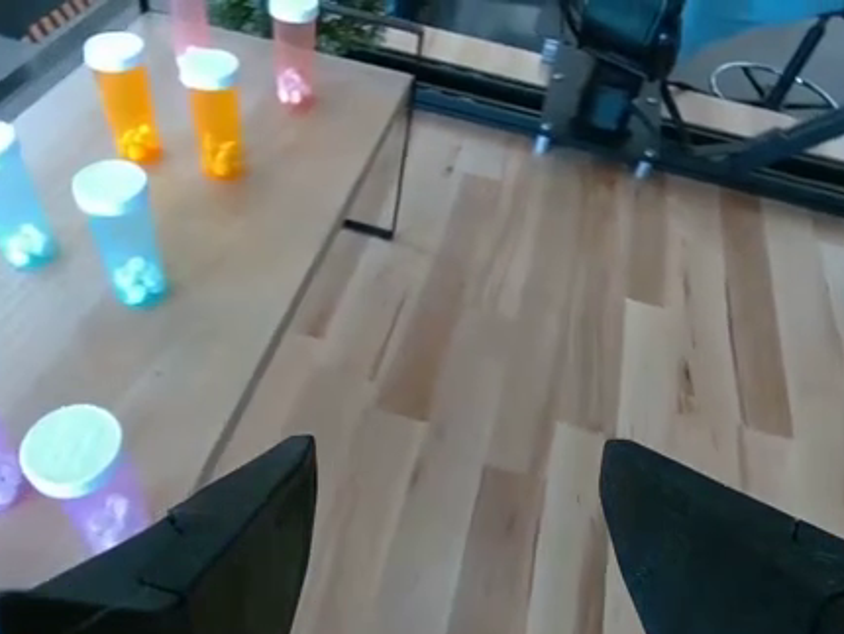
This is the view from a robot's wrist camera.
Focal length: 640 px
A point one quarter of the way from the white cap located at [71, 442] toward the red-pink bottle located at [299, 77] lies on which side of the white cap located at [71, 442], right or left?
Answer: right
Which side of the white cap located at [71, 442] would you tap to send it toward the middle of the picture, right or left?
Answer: left
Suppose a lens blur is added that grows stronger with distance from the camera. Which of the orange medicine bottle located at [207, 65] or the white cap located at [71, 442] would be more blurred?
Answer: the orange medicine bottle
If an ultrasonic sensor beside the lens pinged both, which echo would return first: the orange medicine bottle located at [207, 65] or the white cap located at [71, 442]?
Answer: the white cap
